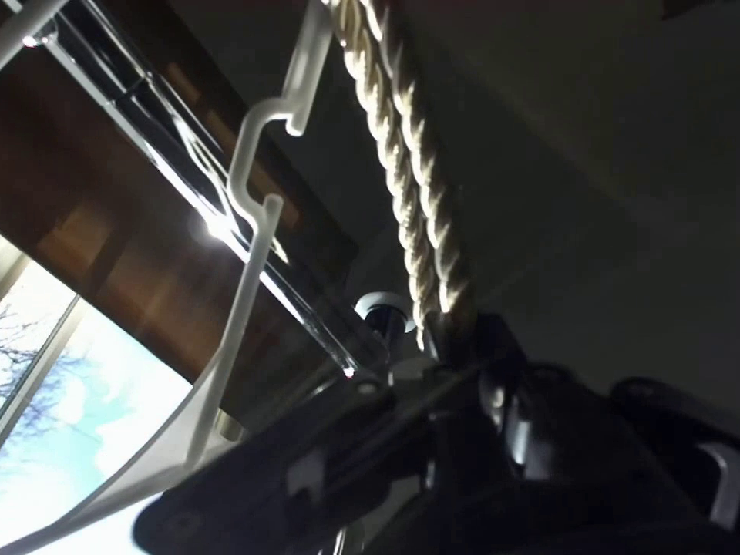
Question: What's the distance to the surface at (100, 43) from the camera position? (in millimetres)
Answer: Looks like 179 millimetres.

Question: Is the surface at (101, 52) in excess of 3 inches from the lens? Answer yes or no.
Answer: Yes.

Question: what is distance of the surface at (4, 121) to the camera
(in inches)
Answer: The depth is 28.1 inches.

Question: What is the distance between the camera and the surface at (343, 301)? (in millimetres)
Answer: Approximately 261 millimetres.

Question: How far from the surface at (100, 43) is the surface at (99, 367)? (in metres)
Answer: Around 0.954 metres, point to point.

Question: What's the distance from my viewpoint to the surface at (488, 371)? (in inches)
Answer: Around 5.3 inches.

